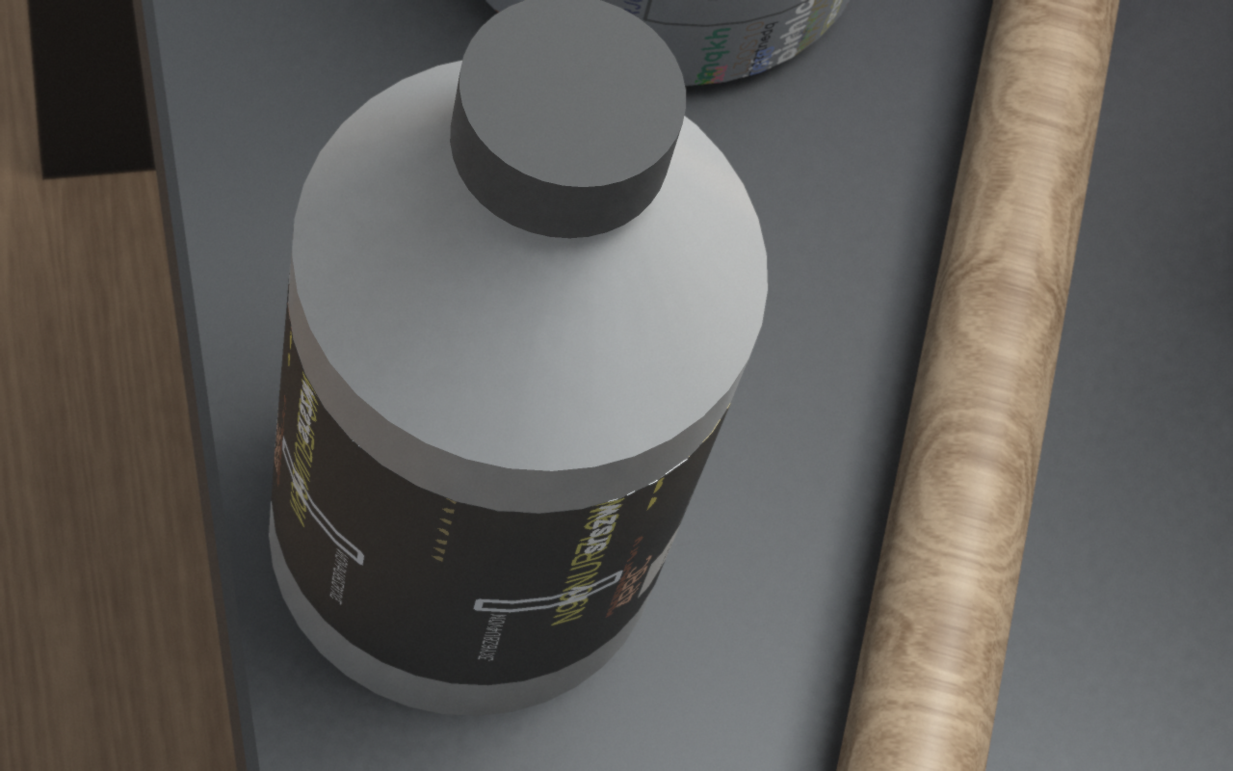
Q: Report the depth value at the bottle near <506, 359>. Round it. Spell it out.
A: thirty-six centimetres
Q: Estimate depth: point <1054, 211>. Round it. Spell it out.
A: forty-nine centimetres
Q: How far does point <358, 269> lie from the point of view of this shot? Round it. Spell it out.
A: thirty-six centimetres
